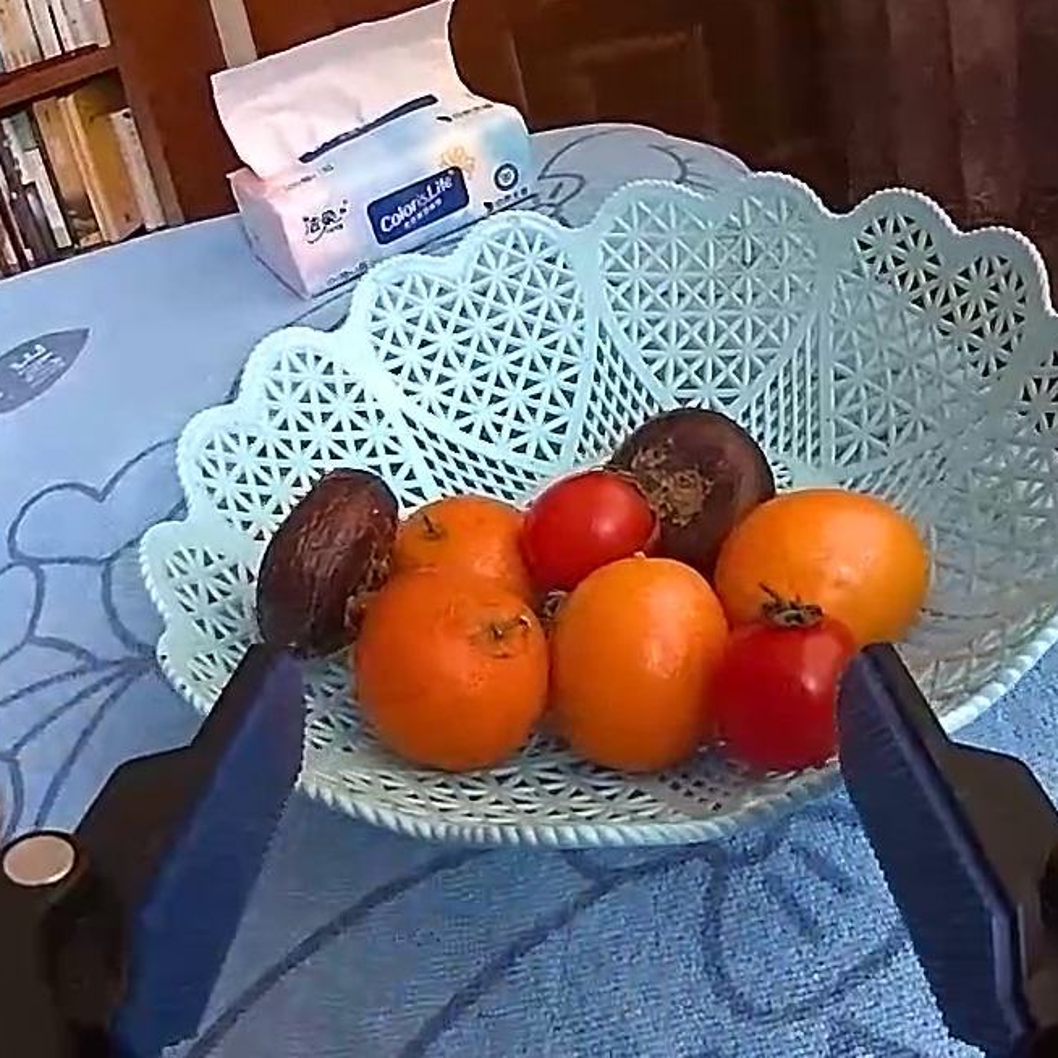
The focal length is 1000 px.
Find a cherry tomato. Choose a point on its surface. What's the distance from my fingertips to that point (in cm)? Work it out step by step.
Where the fingertips would meet: at (571, 685), depth ≈ 12.9 cm
Cherry tomato: at (586, 521), depth ≈ 20.1 cm
Forward = object depth − fingertip depth = 20.1 − 12.9 = 7.2 cm
Right of the fingertips ≈ 0.4 cm
Down from the fingertips ≈ -1.4 cm
Distance = √(forward² + right² + down²) = √(7.2² + 0.4² + (-1.4)²) = 7.3 cm
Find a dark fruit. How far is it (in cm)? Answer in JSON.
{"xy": [325, 558], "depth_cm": 18.6}
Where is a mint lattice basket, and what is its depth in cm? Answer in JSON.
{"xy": [892, 353], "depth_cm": 25.5}
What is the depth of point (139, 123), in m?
1.090
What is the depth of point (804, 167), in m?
1.278
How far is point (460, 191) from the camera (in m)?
0.445
